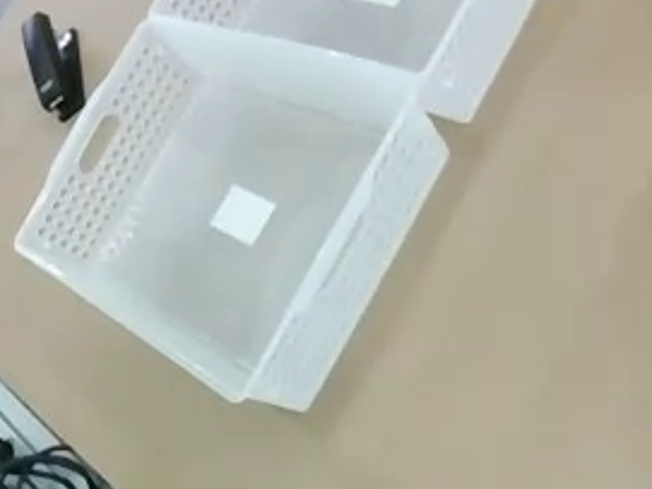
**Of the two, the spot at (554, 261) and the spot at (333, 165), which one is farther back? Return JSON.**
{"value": "spot at (333, 165)"}

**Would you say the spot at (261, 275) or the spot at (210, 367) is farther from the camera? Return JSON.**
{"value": "spot at (261, 275)"}

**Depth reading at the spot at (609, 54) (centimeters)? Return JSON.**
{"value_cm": 53.0}

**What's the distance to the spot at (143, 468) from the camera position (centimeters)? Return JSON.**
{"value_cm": 60.1}

